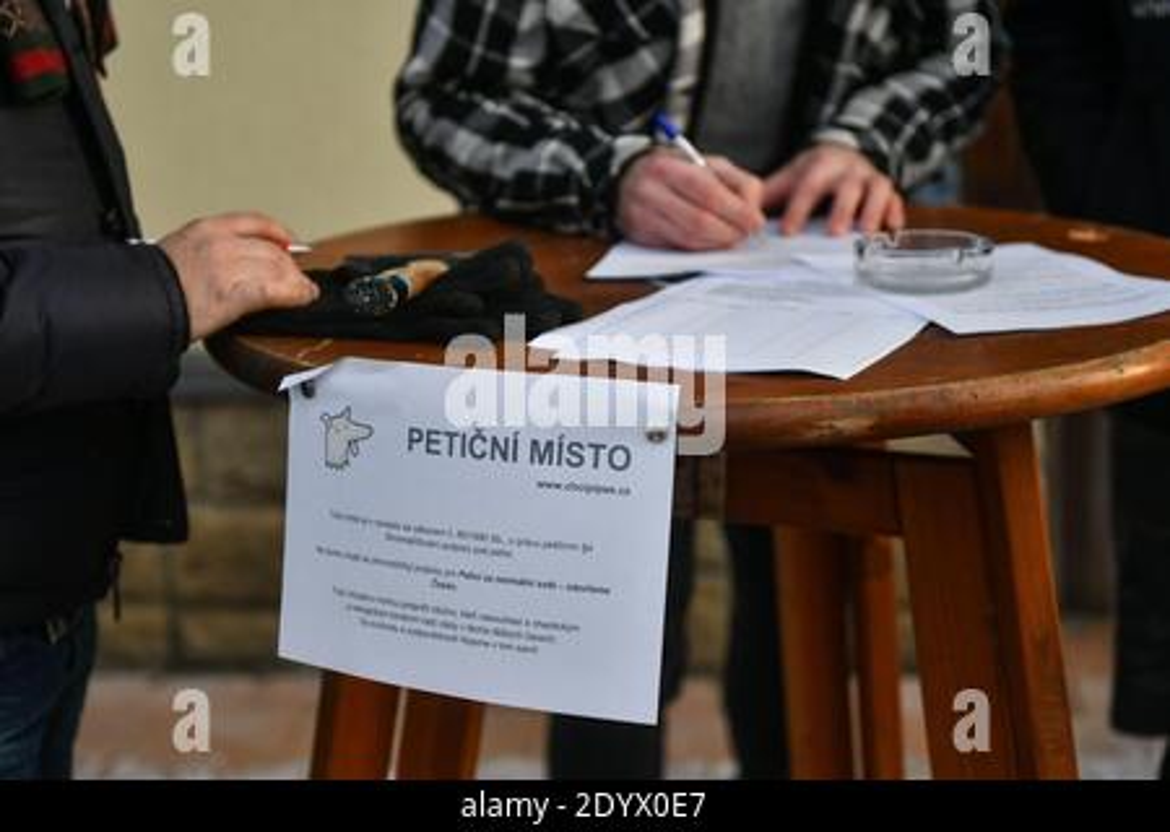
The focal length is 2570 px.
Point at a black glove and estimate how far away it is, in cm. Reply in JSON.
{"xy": [432, 308], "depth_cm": 186.8}
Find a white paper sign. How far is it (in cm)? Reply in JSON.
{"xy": [479, 539], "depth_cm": 174.0}
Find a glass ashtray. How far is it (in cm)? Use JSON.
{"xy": [924, 261], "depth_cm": 198.5}
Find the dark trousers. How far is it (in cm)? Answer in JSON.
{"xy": [737, 679], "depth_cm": 271.5}
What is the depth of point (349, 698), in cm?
210.4
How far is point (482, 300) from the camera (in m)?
1.883
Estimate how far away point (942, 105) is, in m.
2.404
